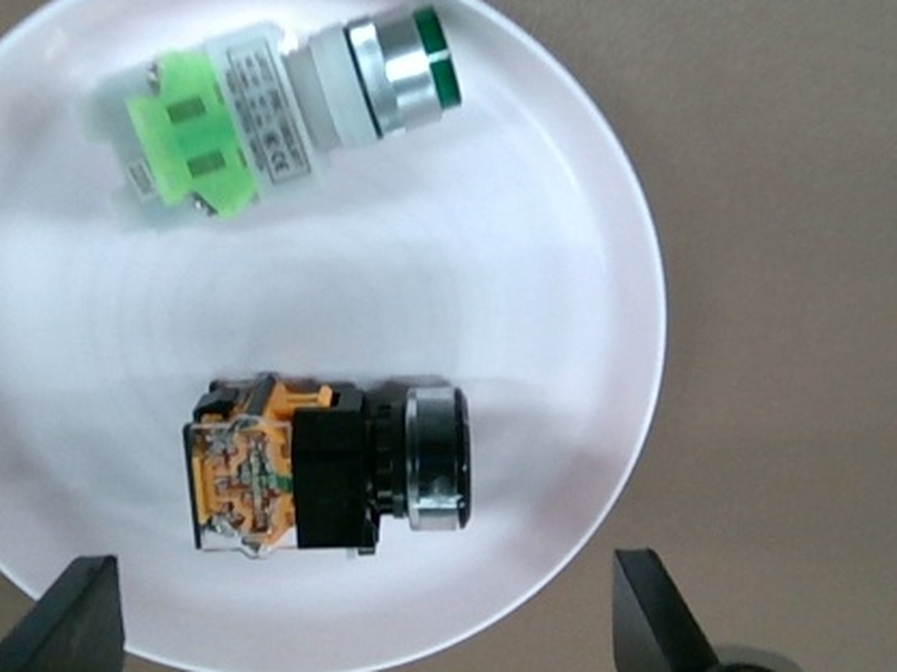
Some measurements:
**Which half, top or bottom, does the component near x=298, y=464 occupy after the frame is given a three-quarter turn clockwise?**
bottom

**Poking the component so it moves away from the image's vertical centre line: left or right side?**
right

